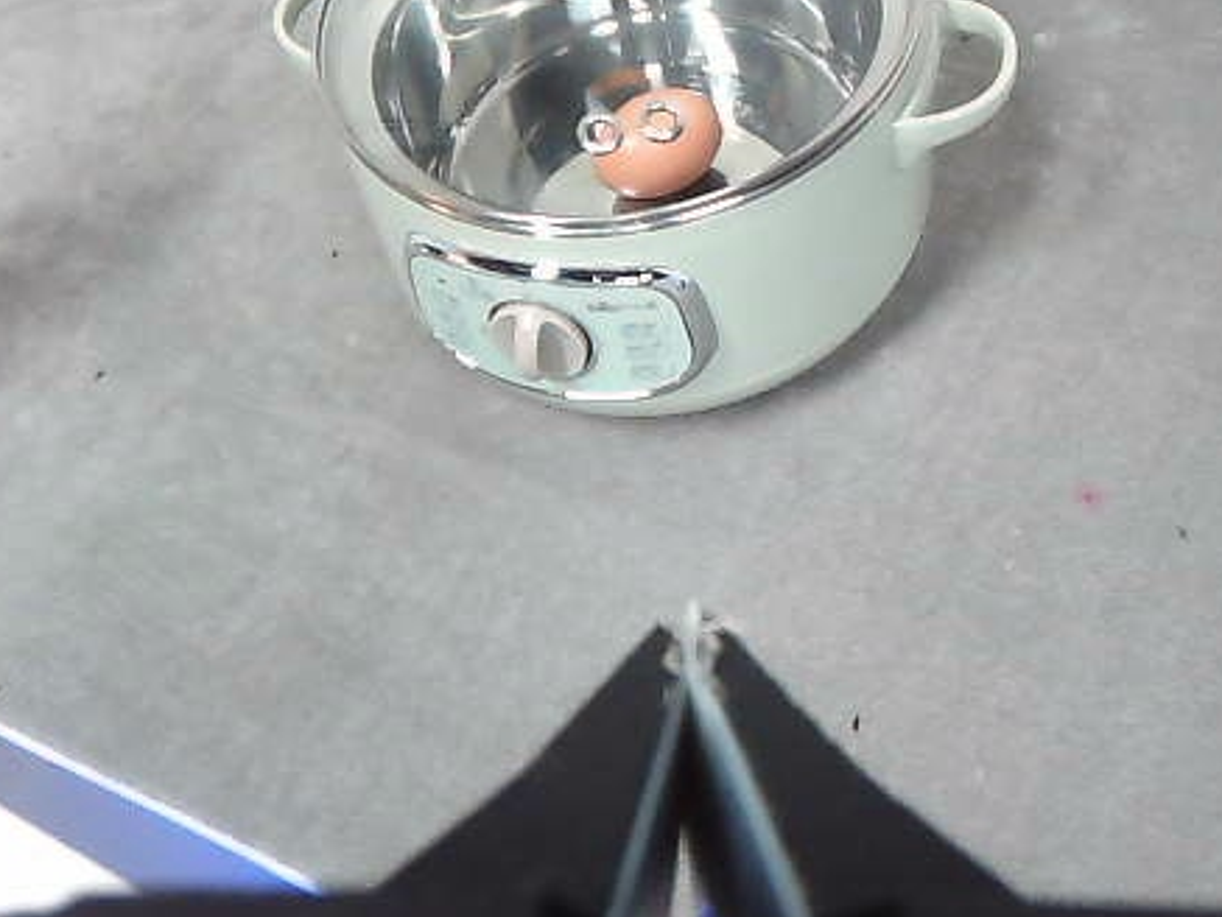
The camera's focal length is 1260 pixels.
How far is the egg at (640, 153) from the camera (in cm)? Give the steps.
Real size ≈ 5.7 cm
Endpoints: (597, 175), (717, 115)
Size in pixels = √((717 − 597)² + (175 − 115)²) = 134 px
Depth = focal length × real size ÷ size in pixels = 1260 × 5.7 ÷ 134 = 53.6 cm
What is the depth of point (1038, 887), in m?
0.43
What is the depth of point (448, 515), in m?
0.53
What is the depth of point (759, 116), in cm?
58.7
